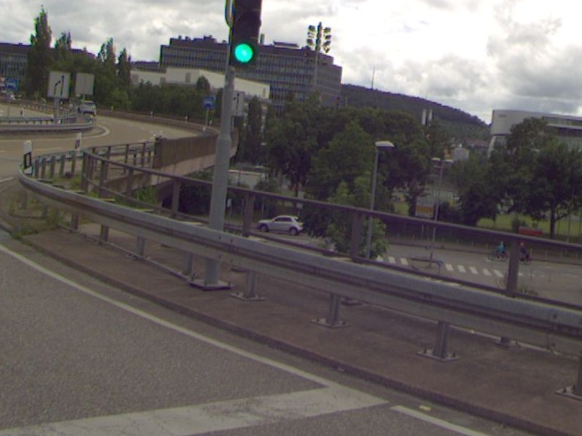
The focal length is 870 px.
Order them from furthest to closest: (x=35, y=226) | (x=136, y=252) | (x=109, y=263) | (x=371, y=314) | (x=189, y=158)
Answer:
(x=189, y=158) → (x=35, y=226) → (x=136, y=252) → (x=109, y=263) → (x=371, y=314)

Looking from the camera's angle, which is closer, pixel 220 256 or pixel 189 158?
pixel 220 256

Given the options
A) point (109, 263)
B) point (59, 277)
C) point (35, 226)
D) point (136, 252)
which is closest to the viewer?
point (59, 277)

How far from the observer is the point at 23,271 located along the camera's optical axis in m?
10.2

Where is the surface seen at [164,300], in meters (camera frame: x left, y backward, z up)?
(1.25, -9.04, -0.80)

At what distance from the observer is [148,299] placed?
30.3 ft

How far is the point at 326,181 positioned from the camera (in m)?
51.4

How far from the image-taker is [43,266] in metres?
10.8

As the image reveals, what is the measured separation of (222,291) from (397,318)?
1966mm

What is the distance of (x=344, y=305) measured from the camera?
9188 mm

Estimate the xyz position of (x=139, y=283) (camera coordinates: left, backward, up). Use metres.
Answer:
(1.62, -9.81, -0.68)

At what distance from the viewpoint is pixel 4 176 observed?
25.4m

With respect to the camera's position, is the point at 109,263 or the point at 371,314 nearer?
the point at 371,314

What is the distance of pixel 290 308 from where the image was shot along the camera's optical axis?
29.4ft

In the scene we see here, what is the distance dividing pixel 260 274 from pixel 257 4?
280 centimetres

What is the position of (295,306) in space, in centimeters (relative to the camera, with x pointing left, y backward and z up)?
(-7, -914, -88)

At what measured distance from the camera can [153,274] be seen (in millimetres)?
10407

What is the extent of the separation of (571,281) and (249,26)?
6329cm

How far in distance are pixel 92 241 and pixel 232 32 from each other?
4.61 meters

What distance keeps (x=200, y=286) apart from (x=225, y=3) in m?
3.00

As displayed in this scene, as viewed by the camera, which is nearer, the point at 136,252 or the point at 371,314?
the point at 371,314

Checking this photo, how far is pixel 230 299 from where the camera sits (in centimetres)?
923

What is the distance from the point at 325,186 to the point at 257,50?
44534 mm
